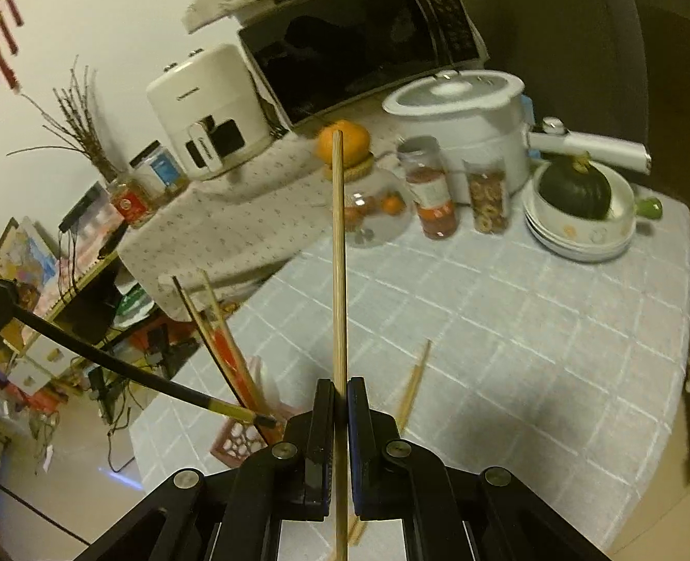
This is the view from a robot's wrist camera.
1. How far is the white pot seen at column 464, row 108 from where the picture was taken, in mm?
The distance from the camera to the white pot seen at column 464, row 108 is 356 mm.
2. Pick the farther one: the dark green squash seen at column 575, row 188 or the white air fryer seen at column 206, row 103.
Between the dark green squash seen at column 575, row 188 and the white air fryer seen at column 206, row 103, the more distant from the lens is the white air fryer.
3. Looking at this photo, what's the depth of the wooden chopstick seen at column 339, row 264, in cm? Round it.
Seen from the camera, the wooden chopstick seen at column 339, row 264 lies at a depth of 13 cm.
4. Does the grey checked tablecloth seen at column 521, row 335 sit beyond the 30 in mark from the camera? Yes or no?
no
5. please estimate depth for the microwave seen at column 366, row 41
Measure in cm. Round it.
Relative to the camera, the microwave seen at column 366, row 41 sits at a depth of 49 cm.
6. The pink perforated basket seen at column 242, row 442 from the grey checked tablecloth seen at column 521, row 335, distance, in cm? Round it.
Between the pink perforated basket seen at column 242, row 442 and the grey checked tablecloth seen at column 521, row 335, the distance is 32 cm.
